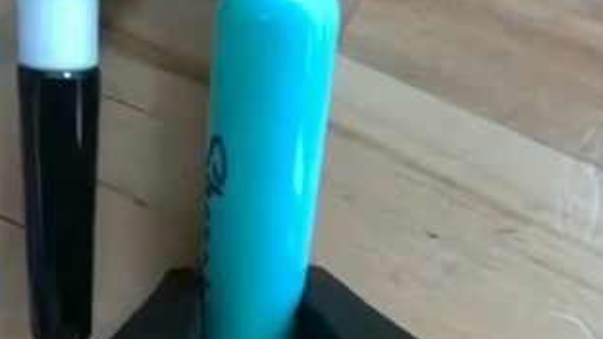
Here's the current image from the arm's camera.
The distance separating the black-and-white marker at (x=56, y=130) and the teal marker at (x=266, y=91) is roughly 3 cm.
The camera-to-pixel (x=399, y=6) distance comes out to 9 cm.
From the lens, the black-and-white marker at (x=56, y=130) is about 8 cm away.
